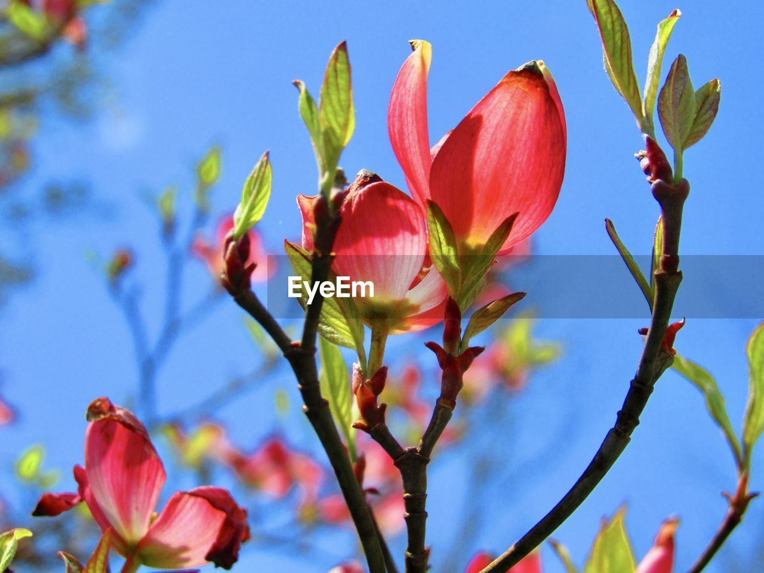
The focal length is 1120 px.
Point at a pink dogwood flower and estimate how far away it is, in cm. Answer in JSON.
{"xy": [483, 151], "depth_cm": 22.3}
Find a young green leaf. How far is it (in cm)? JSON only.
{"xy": [336, 106], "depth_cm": 19.5}
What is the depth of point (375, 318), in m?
0.236
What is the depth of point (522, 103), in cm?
22.2
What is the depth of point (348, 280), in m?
0.228
